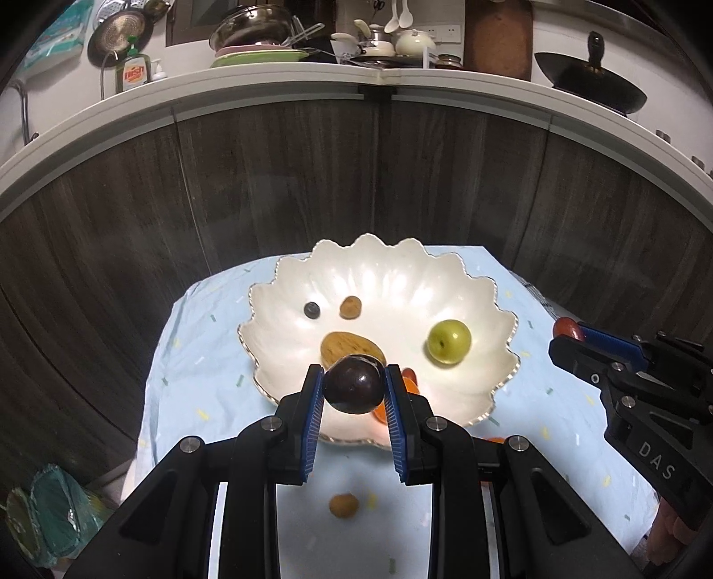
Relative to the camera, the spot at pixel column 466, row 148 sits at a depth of 43 cm.
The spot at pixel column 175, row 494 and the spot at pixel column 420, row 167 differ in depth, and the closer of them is the spot at pixel column 175, row 494.
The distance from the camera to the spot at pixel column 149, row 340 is 41 cm.
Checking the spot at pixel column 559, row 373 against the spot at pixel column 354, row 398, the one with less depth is the spot at pixel column 354, row 398.
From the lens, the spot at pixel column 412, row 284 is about 36 cm away.
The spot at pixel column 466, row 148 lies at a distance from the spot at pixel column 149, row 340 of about 71 cm.
